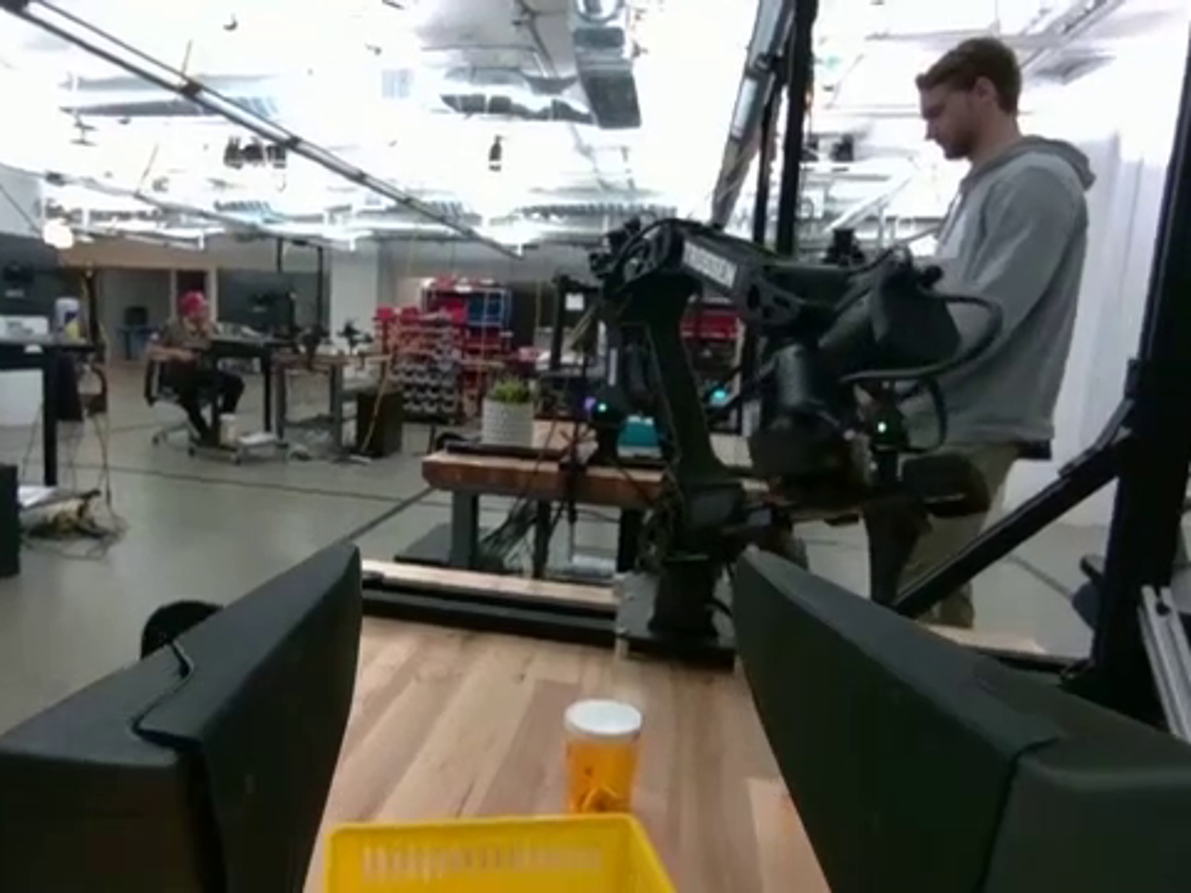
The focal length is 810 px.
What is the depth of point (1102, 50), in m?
3.817
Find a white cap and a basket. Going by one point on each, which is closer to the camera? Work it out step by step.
White cap: at (594, 718), depth ≈ 49.4 cm
Basket: at (566, 854), depth ≈ 39.9 cm
Depths: 39.9 < 49.4
Answer: basket
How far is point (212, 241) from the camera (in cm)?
518.3
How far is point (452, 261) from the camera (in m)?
5.183
